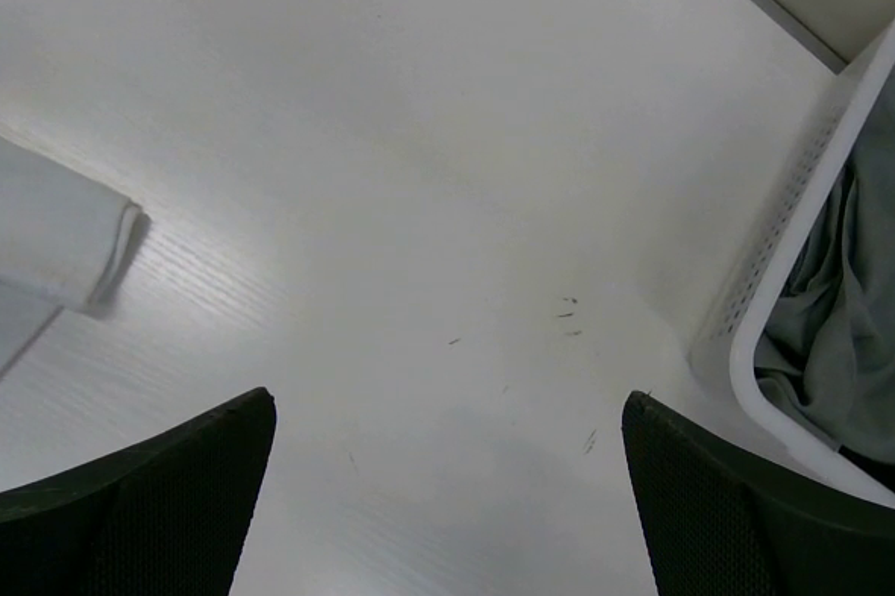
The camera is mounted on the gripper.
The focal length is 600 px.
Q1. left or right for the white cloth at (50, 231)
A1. Left

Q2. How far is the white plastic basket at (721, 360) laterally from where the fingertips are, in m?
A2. 0.157 m right

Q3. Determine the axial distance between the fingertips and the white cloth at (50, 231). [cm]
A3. 17.1 cm

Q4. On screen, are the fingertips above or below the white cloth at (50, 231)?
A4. Below

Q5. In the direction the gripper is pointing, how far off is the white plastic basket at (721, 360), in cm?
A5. 13.6 cm

